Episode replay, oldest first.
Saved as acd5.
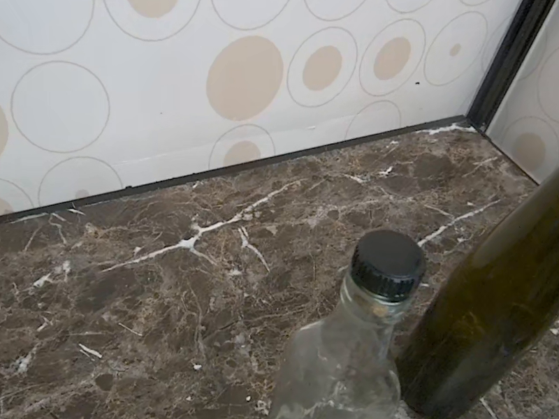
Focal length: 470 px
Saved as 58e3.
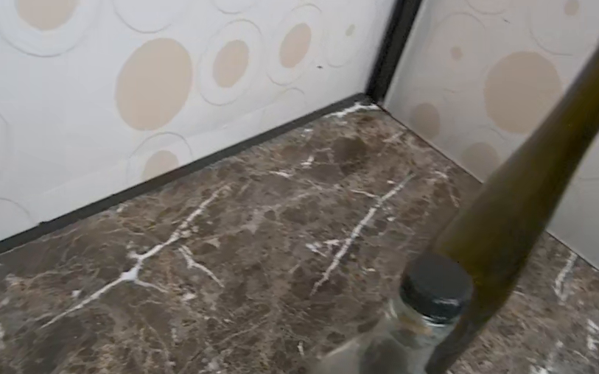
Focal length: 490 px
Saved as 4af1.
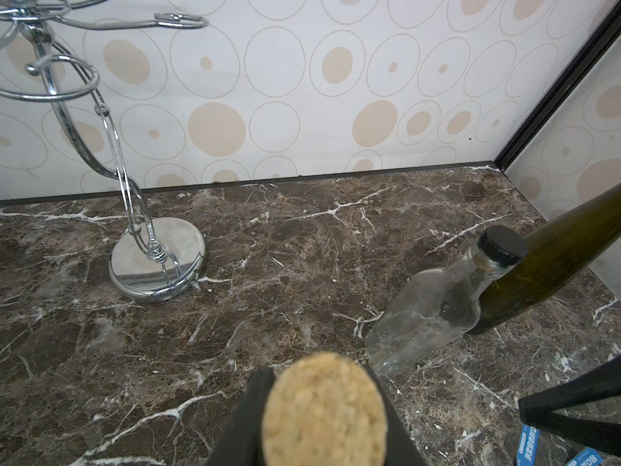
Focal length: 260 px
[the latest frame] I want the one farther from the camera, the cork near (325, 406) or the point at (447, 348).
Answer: The point at (447, 348)
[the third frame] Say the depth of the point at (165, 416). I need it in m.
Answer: 0.322 m
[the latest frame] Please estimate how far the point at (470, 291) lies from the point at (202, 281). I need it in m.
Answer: 0.375 m
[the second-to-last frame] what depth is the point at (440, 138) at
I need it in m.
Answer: 0.869 m
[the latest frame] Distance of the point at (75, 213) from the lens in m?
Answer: 0.473 m
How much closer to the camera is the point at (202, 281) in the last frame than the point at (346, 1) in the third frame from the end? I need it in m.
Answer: 0.181 m
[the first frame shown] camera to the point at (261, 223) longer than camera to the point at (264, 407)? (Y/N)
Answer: Y
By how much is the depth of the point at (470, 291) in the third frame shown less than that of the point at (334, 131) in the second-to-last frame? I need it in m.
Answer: 0.557 m
